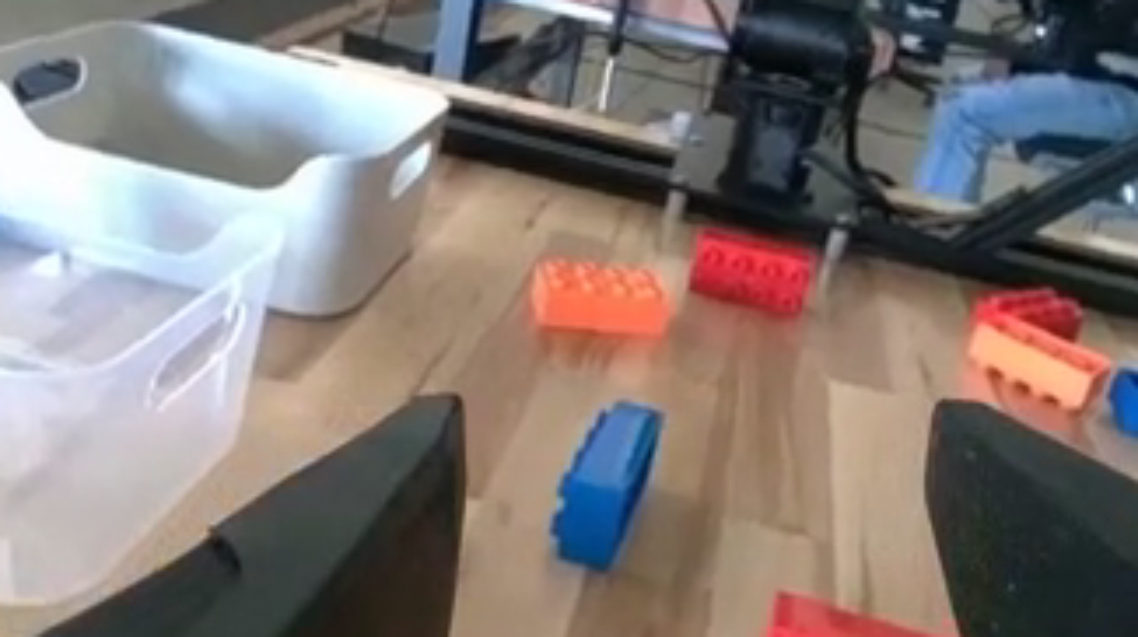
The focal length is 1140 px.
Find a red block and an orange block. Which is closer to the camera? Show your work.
Red block: pixel (751, 271), depth ≈ 62.0 cm
Orange block: pixel (586, 299), depth ≈ 54.7 cm
Comparison: 54.7 < 62.0
Closer: orange block
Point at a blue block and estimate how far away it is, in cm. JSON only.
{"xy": [600, 488], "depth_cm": 37.3}
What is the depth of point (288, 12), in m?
3.843
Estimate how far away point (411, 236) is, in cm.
58.0
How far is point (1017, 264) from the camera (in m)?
0.725
